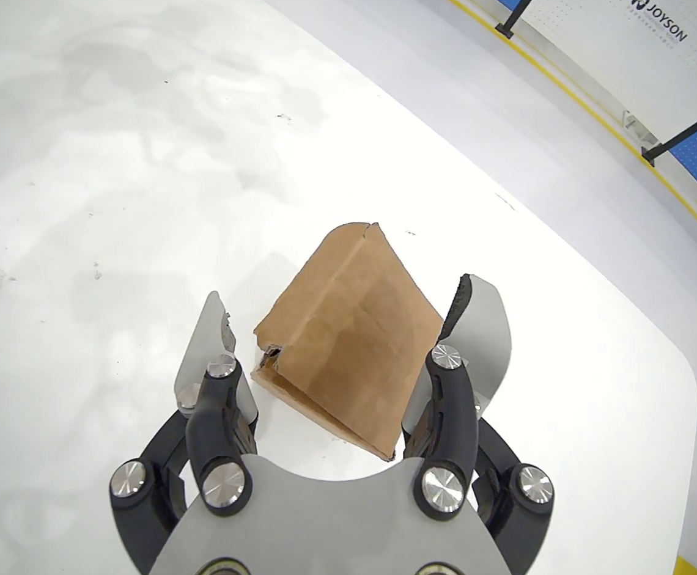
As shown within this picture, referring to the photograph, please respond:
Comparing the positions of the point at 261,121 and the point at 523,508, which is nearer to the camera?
the point at 523,508

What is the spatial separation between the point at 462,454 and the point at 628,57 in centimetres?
288.6

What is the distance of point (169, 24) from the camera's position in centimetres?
29.1

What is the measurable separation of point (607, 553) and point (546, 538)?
80mm

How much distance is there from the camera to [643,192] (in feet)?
6.152

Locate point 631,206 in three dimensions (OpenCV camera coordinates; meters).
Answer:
(1.782, -0.511, 1.753)

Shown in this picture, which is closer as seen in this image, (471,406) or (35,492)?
(471,406)

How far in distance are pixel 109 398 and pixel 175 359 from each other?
1.70 inches

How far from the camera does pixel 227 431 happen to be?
6.9cm

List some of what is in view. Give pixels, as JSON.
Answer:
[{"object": "carton", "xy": [351, 338]}]

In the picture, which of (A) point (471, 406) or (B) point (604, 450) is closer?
(A) point (471, 406)

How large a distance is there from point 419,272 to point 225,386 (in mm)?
223

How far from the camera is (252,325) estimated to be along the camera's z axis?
218 millimetres

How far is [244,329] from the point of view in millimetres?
216

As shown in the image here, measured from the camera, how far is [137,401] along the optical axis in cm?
18.3

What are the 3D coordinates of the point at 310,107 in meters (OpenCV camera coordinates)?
(-0.044, -0.190, 0.306)

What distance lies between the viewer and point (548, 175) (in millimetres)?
1541

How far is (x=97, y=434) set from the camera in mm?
171
